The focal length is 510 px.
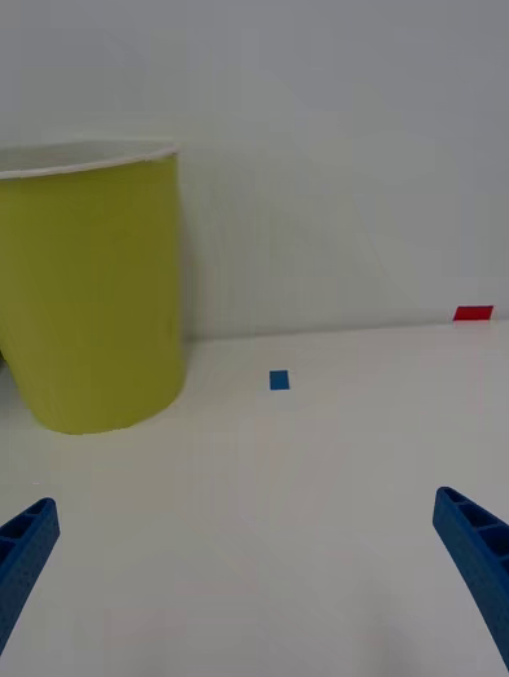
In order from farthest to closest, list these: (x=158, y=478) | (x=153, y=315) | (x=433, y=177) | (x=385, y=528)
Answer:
(x=433, y=177)
(x=153, y=315)
(x=158, y=478)
(x=385, y=528)

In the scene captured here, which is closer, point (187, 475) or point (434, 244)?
point (187, 475)

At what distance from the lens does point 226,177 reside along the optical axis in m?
0.533

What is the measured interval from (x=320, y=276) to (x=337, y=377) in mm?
130

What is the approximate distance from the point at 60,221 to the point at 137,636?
27.1 centimetres

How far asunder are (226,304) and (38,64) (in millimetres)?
302

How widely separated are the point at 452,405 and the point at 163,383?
27.1cm

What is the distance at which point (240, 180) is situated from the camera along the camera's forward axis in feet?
1.756

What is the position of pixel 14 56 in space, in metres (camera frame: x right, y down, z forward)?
(-0.220, -0.259, 0.470)

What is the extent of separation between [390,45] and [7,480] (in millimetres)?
512

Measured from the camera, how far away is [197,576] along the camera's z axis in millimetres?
315

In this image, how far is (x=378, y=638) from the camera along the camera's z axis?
27.4cm

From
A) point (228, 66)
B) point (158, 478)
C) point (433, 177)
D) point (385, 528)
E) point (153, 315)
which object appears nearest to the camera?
point (385, 528)

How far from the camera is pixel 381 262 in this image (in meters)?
0.589

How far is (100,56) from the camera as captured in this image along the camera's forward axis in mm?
474

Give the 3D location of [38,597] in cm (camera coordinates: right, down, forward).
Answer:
(-13.5, 16.1, 30.4)

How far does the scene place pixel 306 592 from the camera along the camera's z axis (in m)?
0.303

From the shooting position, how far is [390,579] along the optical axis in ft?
1.013

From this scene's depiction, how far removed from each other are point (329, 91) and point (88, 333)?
323 mm

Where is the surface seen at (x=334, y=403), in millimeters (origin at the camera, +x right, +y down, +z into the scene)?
(76, 62, 486)

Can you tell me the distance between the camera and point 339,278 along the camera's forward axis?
59.7cm

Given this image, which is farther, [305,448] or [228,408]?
[228,408]

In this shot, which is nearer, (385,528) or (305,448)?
(385,528)
